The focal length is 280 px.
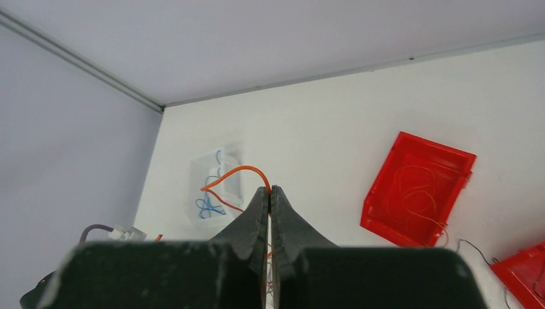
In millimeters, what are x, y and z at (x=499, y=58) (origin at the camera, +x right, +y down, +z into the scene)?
(436, -179, 514)

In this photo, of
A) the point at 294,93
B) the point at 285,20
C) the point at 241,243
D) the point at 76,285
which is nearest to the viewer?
the point at 76,285

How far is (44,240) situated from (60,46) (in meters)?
0.51

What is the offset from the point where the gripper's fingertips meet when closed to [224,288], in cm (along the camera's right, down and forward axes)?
(-0.4, -0.2, -11.8)

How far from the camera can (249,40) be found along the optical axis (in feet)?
2.08

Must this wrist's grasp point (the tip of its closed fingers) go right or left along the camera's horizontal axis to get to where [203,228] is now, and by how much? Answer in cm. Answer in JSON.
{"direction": "left", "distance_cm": 15.7}

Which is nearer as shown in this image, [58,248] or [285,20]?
[285,20]

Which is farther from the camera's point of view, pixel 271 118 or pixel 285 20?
pixel 271 118

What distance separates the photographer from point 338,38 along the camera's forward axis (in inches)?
23.32

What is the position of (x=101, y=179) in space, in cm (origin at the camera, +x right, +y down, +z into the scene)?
(-50.1, 7.8, 83.3)

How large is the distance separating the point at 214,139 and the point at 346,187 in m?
0.41

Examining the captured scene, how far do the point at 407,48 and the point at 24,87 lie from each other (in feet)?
2.98

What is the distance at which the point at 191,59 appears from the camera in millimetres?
727

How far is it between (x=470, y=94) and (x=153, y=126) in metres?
0.93

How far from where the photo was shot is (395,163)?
1.644 feet

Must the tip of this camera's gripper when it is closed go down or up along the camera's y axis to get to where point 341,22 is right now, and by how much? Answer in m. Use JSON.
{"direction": "up", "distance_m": 0.281}

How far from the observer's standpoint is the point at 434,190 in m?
0.49

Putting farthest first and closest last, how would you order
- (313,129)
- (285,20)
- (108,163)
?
(108,163)
(313,129)
(285,20)

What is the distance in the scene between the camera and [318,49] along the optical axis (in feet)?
2.08

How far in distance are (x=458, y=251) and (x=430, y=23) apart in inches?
16.47

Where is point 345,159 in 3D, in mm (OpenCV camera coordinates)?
(165, 12, 593)

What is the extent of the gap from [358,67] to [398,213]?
0.35 m

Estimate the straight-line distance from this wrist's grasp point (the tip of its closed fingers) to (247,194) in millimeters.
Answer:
543

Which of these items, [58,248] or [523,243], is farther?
[58,248]

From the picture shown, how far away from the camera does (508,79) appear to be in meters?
0.49

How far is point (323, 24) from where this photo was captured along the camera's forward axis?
56.1cm

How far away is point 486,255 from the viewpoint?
426 millimetres
